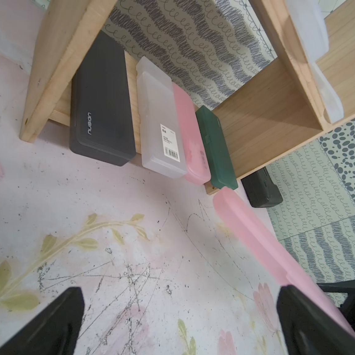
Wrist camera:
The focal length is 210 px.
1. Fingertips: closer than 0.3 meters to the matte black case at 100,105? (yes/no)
Yes
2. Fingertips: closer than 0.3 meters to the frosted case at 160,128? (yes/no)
Yes
